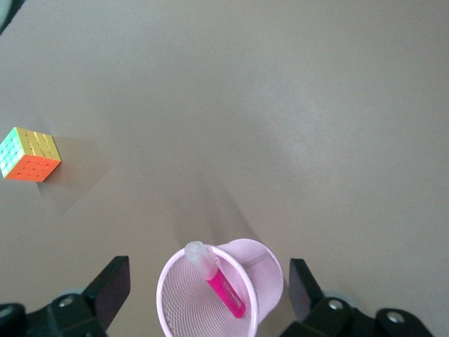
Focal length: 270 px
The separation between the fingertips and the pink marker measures 0.05 meters.
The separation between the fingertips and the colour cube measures 0.39 meters.
